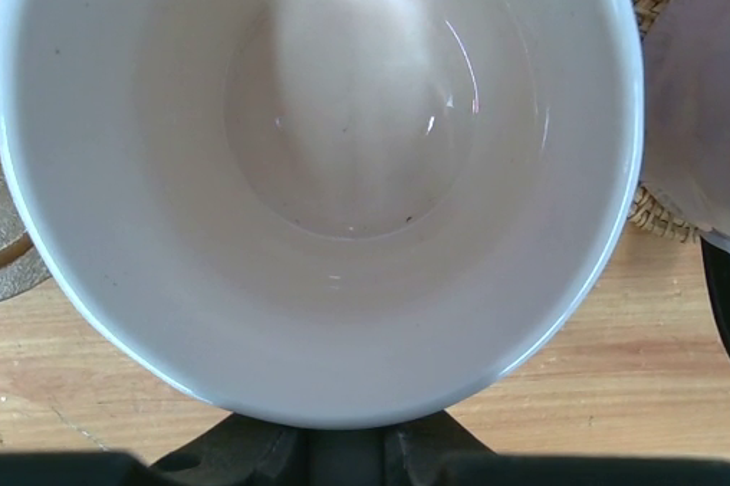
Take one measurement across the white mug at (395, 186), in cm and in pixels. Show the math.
True size ≈ 9.0 cm
Edge pixels: (10, 186), (634, 186)
Size in the image = 634 − 10 = 624 px
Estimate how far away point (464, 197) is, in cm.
13.1
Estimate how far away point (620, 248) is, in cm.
19.9
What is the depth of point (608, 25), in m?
0.079
